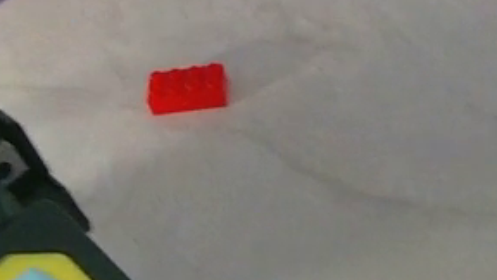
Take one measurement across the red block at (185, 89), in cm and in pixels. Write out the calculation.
Actual size ≈ 6.3 cm
Endpoints: (149, 94), (226, 84)
Size in the image = sqrt((226 - 149)^2 + (94 - 84)^2) = 78 px
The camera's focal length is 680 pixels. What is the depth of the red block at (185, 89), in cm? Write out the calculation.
Distance = focal length * actual size / size in the image = 680 * 6.3 / 78 = 54.9 cm
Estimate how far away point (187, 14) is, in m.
0.634
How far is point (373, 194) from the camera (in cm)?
47.8
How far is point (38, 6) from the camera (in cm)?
68.7
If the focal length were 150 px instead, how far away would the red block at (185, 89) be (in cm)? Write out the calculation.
Distance = focal length * actual size / size in the image = 150 * 6.3 / 78 = 12.1 cm
